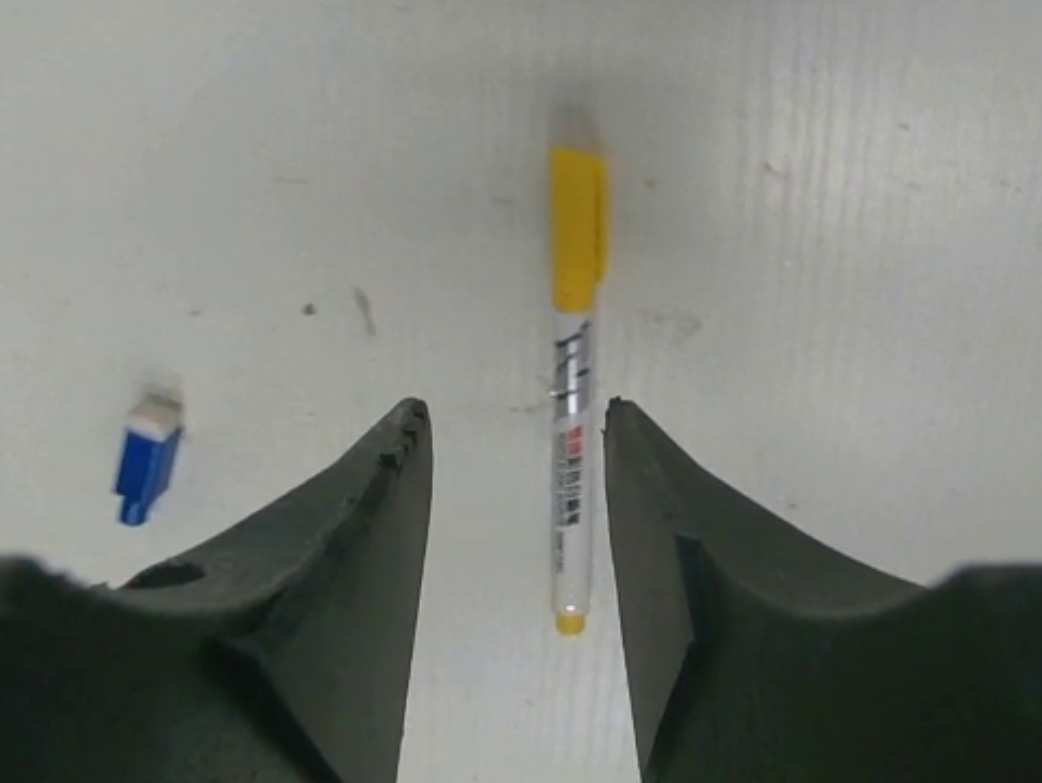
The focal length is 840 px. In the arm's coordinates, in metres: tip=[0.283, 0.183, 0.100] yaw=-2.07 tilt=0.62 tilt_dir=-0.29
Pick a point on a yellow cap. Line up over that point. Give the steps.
Yellow cap: at (578, 171)
Where the gripper would land: (564, 309)
Error right in the picture: about 0.003 m
Error up in the picture: about 0.036 m
Picture right, in the arm's axes = (cos(yaw), sin(yaw)) = (cos(-2.07), sin(-2.07)) = (-0.479, -0.878)
Picture up, in the arm's axes = (-sin(yaw), cos(yaw)) = (0.878, -0.479)
Move = error right * picture right + error up * picture up = 0.003 * (-0.479, -0.878) + 0.036 * (0.878, -0.479) = (0.030, -0.020) m
Target = tip + move = (0.283, 0.183) + (0.030, -0.020) = (0.313, 0.163) m
Length of the move = sqrt(0.030^2 + (-0.020)^2) = 0.036 m
Lined up before the move (within 0.02 m)? 0.036 >= 0.02, so no
